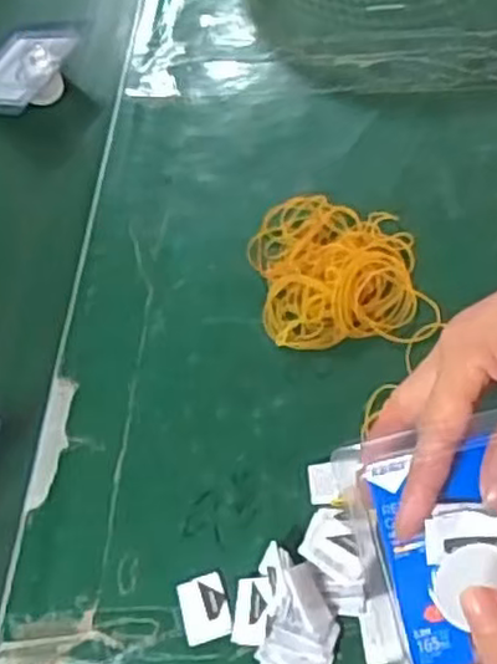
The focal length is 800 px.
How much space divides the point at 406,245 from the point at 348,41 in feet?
0.673

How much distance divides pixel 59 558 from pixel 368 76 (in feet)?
1.374

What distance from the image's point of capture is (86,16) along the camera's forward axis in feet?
3.676

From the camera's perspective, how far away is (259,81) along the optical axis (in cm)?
65.8

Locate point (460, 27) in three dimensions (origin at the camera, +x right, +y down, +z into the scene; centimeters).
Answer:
(17.9, -25.7, 64.4)

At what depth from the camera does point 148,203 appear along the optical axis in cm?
61.9

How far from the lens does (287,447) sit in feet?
1.763

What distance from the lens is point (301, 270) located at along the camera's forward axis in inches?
21.82

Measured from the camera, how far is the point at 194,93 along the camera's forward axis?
0.658 meters

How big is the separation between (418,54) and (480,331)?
1.299 ft

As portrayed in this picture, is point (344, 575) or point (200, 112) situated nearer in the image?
point (344, 575)

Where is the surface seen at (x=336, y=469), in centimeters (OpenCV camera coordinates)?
(5.7, 8.5, 50.4)

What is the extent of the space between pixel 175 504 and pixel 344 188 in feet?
0.836

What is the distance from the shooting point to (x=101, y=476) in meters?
0.549

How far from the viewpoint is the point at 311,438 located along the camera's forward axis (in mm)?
539

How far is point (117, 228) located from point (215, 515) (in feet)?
0.746

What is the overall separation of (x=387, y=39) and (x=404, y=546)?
461mm

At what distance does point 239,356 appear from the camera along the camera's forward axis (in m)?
0.559

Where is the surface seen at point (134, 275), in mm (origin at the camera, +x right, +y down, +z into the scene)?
(-78, -43, 603)
